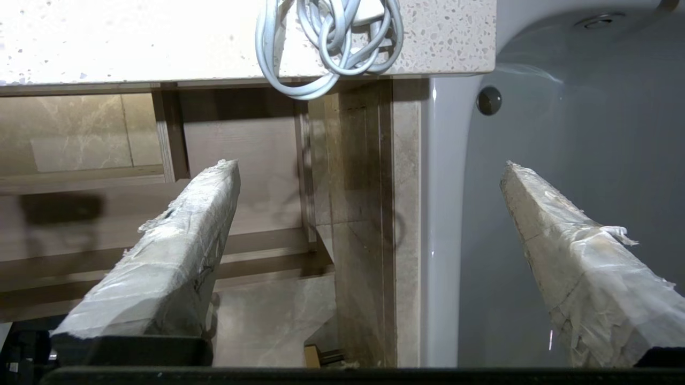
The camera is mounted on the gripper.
The photo places the spot at pixel (x=294, y=308) at a depth of 1151 millimetres.
The actual distance between the spot at pixel (x=163, y=22) and the spot at pixel (x=252, y=302) is close to 1019 millimetres.
Taking depth into account, the spot at pixel (x=219, y=48) and the spot at pixel (x=640, y=83) are 914 millimetres apart.
The spot at pixel (x=451, y=149) sits 557 millimetres from the camera.
distance from the spot at pixel (x=373, y=40) to the spot at pixel (x=451, y=149) is roughly 369 millimetres
